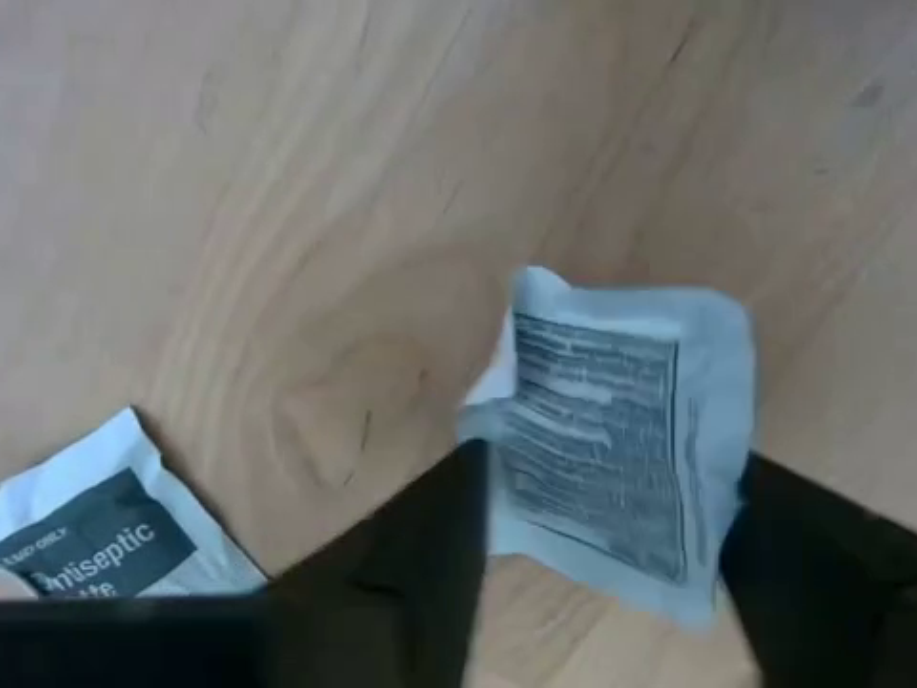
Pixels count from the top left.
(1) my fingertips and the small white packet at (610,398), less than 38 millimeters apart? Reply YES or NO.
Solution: YES
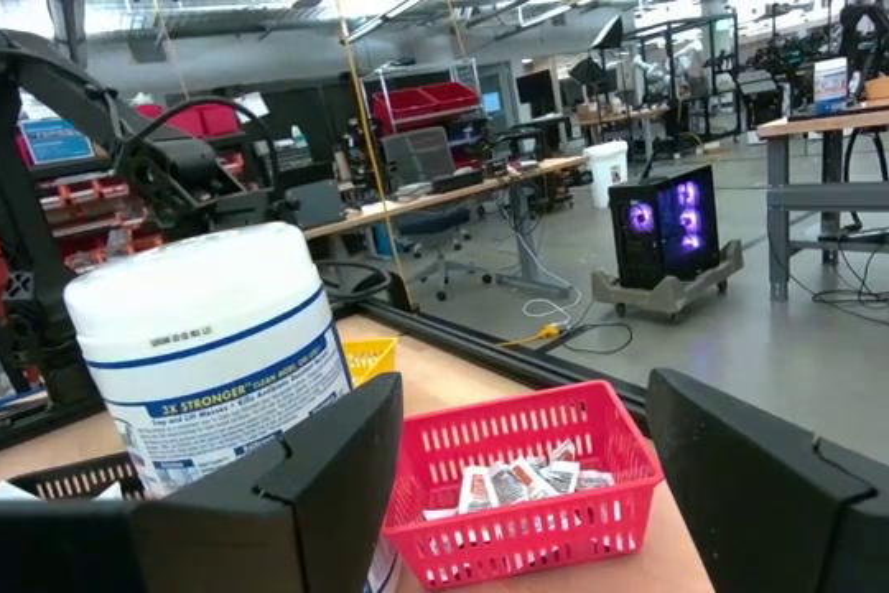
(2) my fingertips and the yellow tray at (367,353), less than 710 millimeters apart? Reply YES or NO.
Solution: YES
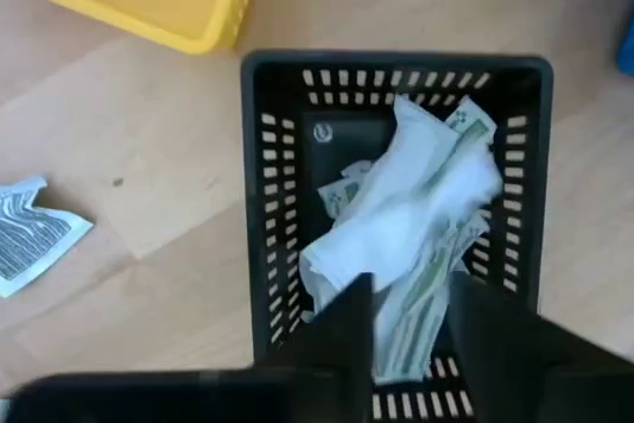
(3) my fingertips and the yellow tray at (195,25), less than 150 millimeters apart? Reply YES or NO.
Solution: YES
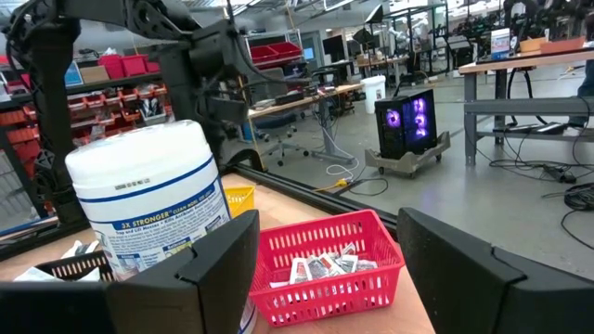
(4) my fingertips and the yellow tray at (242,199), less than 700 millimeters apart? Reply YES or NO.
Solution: YES
